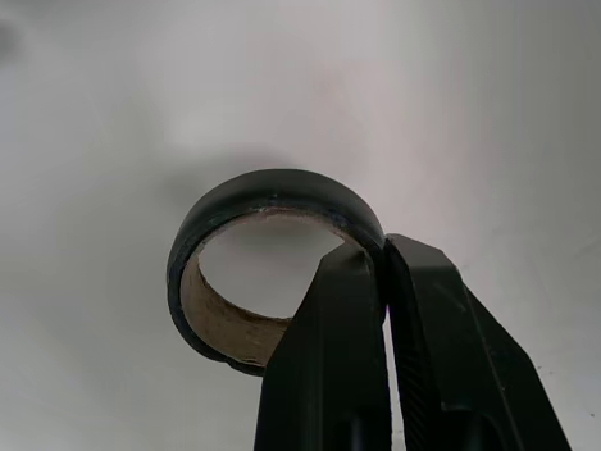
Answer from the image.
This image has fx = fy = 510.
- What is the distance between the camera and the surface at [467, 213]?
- 9 cm.
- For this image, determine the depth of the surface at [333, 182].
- 9 cm.
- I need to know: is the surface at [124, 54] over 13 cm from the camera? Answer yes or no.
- No.
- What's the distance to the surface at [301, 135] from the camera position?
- 9 cm.
